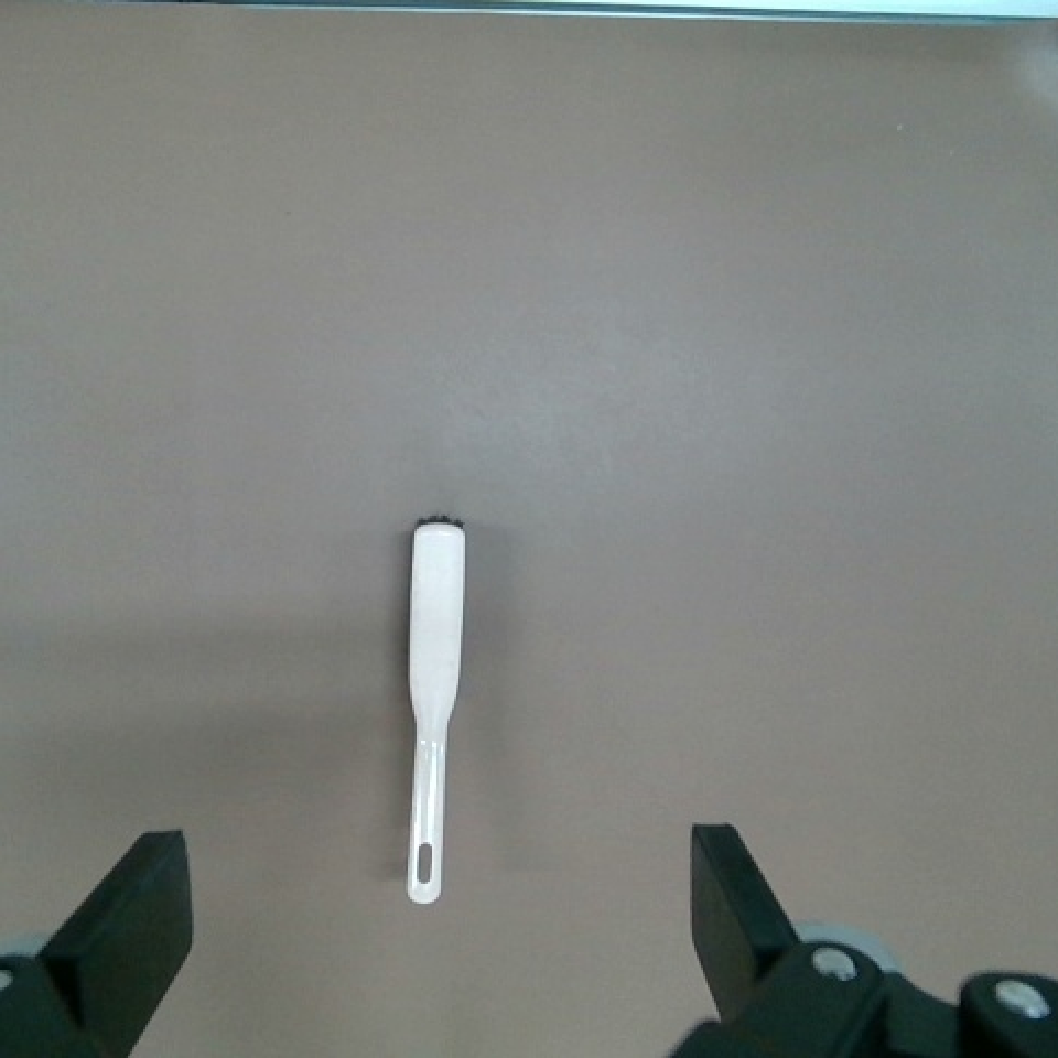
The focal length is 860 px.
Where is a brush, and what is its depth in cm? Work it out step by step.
Location: (435, 640)
Edge pixels: (427, 902), (438, 521)
Size in pixels = sqrt((438 - 427)^2 + (902 - 521)^2) = 381 px
Physical size: about 28.3 cm
Depth = focal length * physical size / size in pixels = 860 * 28.3 / 381 = 63.9 cm
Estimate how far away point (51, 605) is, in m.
0.667
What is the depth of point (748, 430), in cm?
68.9
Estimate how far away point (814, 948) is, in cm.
10.9
